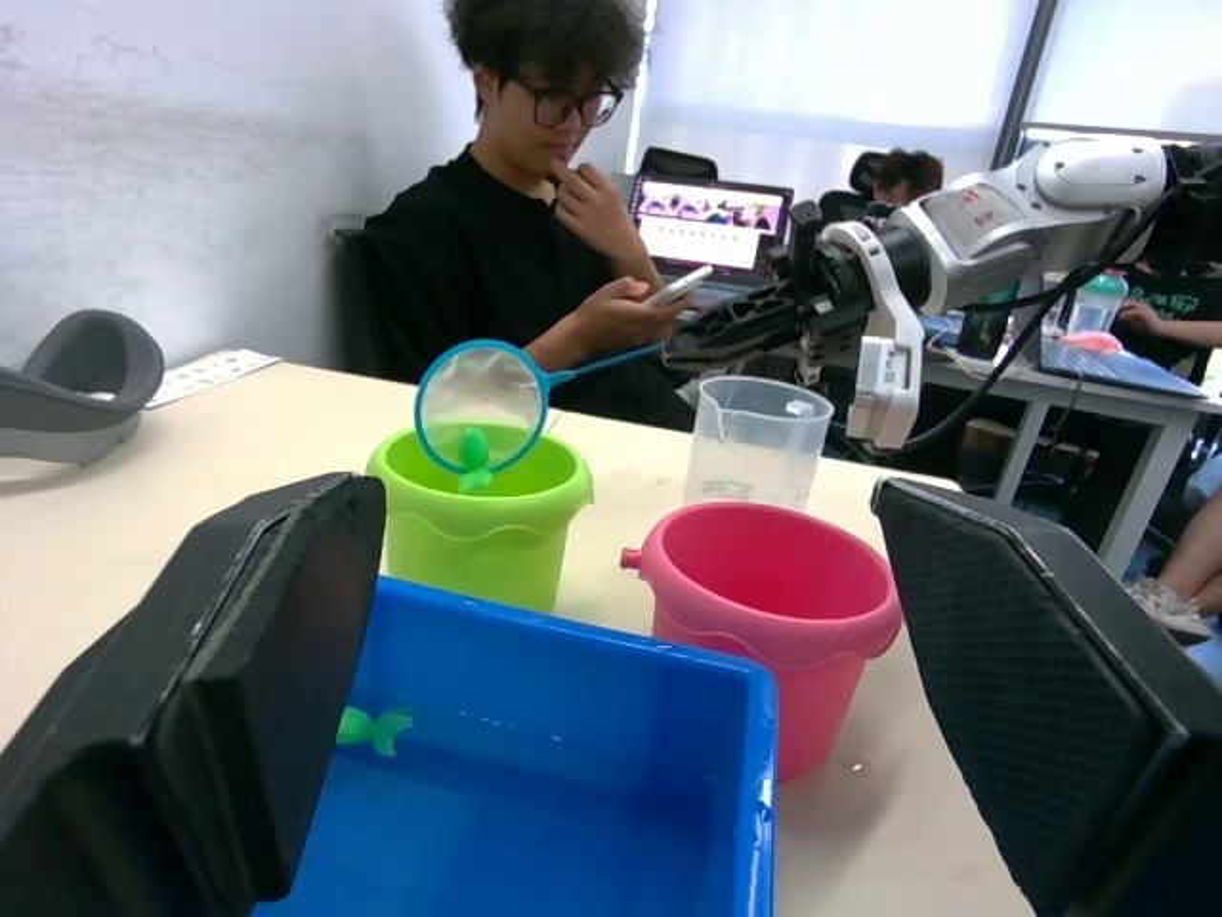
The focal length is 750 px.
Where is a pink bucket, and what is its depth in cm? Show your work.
Pixel: (766, 583)
Edge pixels: (689, 509), (853, 692)
Size in the image = √((853 - 689)² + (692 - 509)²) = 246 px
Real size ≈ 10.2 cm
Distance from the camera = focal length × real size / size in the image = 750 × 10.2 / 246 = 31.1 cm
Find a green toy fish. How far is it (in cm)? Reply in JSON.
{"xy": [358, 726], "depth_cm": 28.2}
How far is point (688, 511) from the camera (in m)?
0.34
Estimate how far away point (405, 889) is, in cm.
23.1
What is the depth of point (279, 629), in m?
0.06
